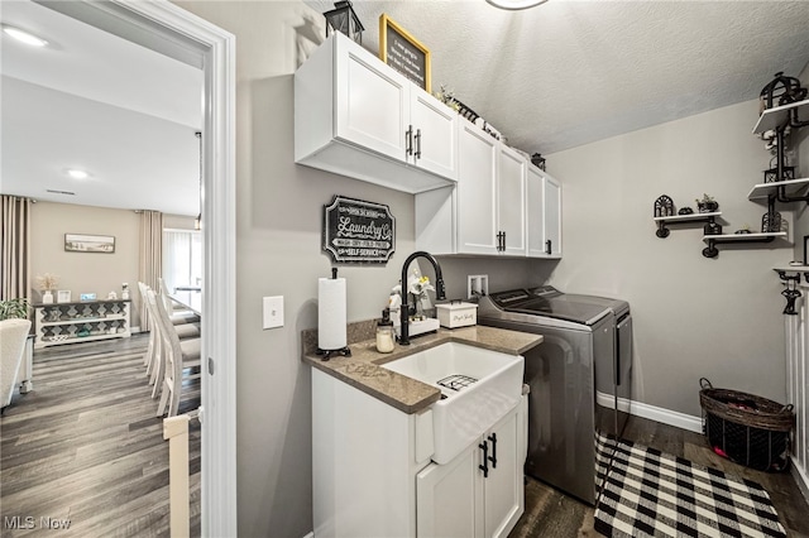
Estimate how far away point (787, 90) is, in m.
1.68
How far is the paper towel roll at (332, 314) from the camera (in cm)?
122.9
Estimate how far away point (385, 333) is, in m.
1.32
